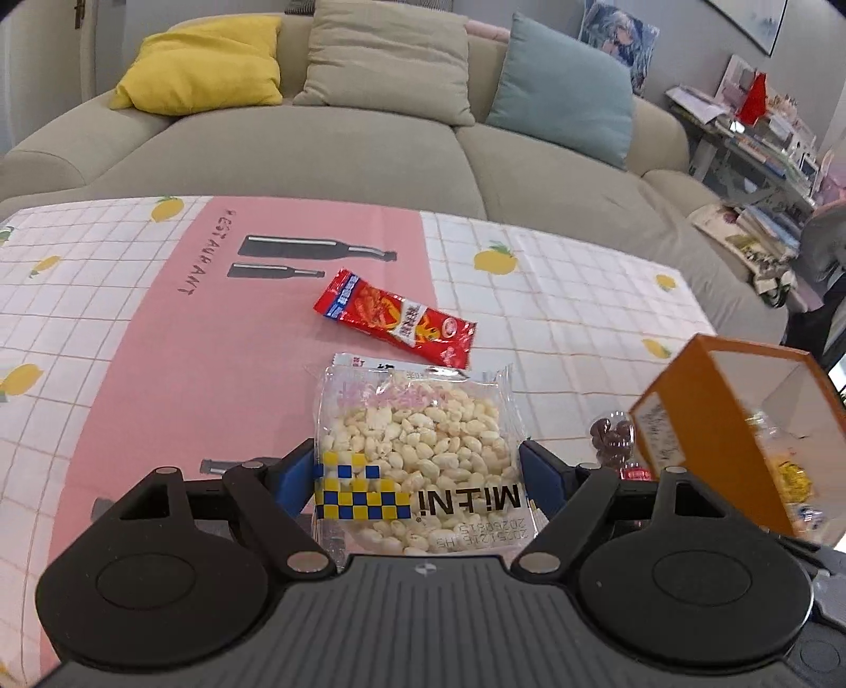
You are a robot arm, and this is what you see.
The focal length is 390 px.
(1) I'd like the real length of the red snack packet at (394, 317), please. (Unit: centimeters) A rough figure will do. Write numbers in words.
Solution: Fourteen centimetres.
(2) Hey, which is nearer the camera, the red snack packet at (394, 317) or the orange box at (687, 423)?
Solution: The orange box.
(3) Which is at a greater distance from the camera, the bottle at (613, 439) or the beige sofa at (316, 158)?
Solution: The beige sofa.
